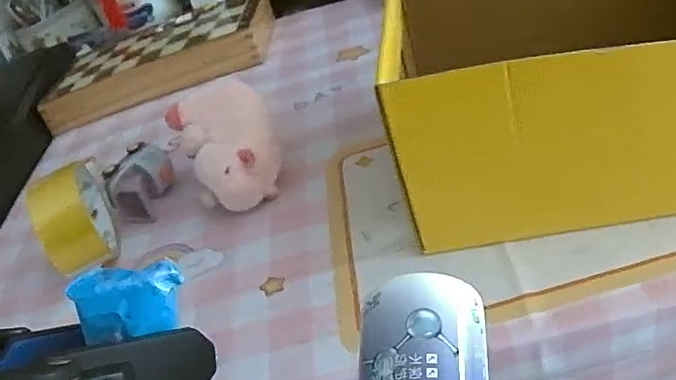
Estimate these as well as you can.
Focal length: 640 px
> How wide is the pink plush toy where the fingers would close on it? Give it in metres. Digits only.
0.062
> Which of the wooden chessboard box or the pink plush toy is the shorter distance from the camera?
pink plush toy
